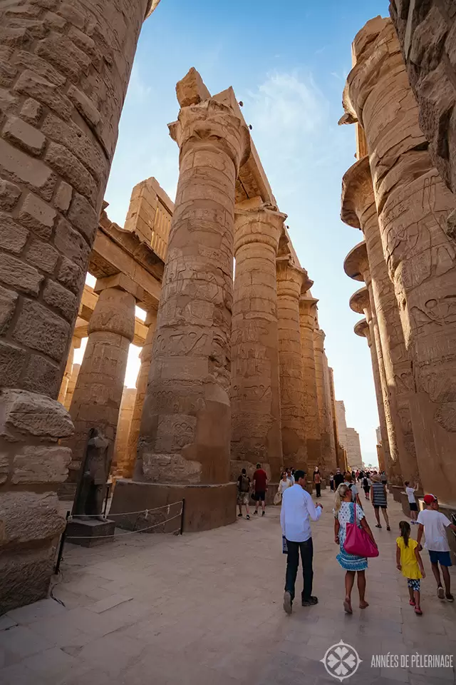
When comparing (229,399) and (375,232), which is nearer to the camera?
(229,399)

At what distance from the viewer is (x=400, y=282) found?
589 cm

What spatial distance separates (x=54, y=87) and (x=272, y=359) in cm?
968

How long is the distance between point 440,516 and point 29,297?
166 inches

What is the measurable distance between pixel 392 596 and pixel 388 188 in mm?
6475

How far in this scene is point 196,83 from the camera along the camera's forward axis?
9.91 metres

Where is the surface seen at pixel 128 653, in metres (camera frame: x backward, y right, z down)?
(-2.05, -0.61, 1.92)

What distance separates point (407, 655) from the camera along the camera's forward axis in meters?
2.12

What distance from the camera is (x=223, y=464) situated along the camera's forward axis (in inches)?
258

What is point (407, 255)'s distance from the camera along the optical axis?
574 centimetres

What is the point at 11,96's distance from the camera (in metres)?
2.52

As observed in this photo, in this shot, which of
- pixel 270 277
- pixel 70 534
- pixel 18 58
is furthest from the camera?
pixel 270 277

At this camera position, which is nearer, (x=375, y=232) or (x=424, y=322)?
(x=424, y=322)

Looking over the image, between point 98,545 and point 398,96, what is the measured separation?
961 centimetres

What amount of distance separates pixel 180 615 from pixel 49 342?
237 cm

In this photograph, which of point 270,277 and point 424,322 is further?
point 270,277

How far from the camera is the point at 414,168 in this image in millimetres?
5992

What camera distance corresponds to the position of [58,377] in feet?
8.82

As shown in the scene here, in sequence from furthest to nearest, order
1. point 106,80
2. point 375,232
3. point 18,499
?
point 375,232 > point 106,80 > point 18,499

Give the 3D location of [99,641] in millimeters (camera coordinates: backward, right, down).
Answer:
(-2152, -834, 1933)

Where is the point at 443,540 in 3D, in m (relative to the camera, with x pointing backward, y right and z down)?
(-3.25, 2.11, 1.94)

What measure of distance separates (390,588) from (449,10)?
453 cm

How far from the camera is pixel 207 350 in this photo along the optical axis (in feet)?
22.4
